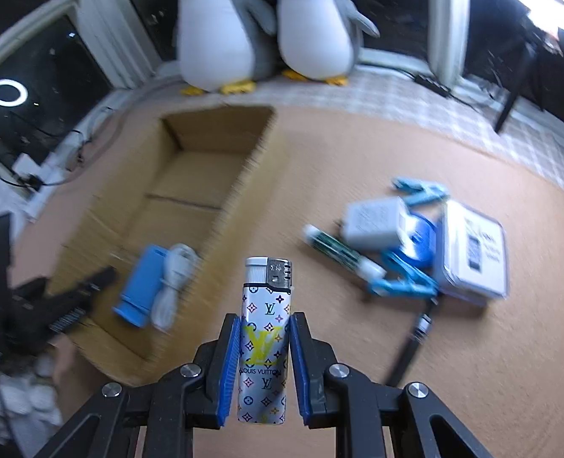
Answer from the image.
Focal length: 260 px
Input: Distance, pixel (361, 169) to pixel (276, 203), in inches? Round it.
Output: 4 in
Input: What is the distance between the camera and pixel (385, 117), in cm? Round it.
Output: 30 cm
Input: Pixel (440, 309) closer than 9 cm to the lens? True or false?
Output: false
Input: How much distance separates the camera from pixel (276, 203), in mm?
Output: 255 mm
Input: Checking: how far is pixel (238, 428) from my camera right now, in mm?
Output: 153 mm
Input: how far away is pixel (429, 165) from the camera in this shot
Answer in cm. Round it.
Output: 25 cm
